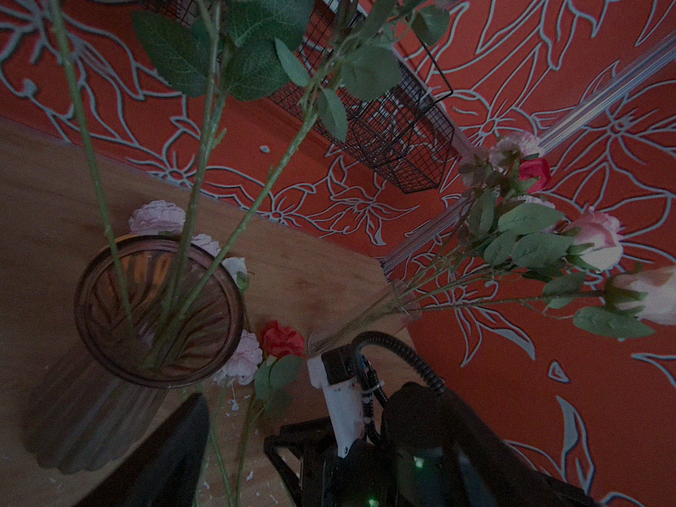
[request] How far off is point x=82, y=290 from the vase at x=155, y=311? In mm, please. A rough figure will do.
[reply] 63mm
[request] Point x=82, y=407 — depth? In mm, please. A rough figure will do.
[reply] 195mm
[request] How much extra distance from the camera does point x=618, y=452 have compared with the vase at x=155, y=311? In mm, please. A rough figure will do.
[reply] 370mm
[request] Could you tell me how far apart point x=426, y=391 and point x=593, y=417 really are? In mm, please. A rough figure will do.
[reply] 592mm
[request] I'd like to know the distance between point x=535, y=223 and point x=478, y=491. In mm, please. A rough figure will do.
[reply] 387mm
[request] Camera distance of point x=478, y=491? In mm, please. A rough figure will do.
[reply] 82mm
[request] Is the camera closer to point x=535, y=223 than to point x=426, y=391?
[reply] no
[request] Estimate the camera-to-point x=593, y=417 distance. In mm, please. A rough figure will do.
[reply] 606mm
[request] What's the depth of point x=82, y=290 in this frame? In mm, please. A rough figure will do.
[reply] 146mm
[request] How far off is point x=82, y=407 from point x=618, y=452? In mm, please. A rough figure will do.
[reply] 838mm
